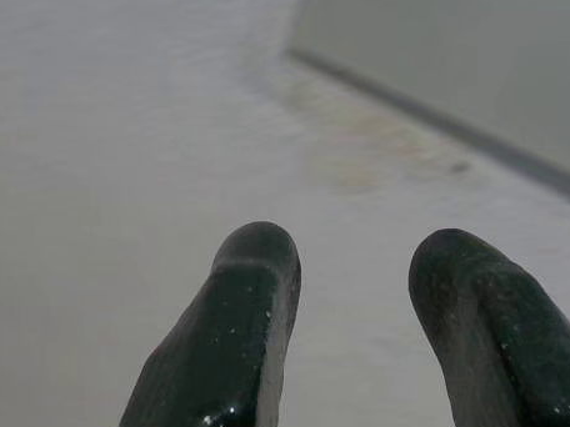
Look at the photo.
Compute the norm of the vector from point (501, 137) to point (331, 239). Measure in inches. Number only.
3.4

How far does point (195, 204) sit from point (374, 10) (inches)? Number only.
4.9

What's the depth of point (195, 204) in this frame (inches)? Number only.
10.0

How far away from the viewer does point (501, 137) sit (inches)? Number only.
7.6

Is point (98, 255) further back in the scene than point (438, 136)? (yes/no)
Yes

Range to point (374, 10) (inches)? Number only.
7.3

Which one is more distant from the lens: point (331, 239) or point (329, 3)?
point (331, 239)

Determine the distance from point (98, 255) to point (438, 136). Measure in inches. Number only.
7.7

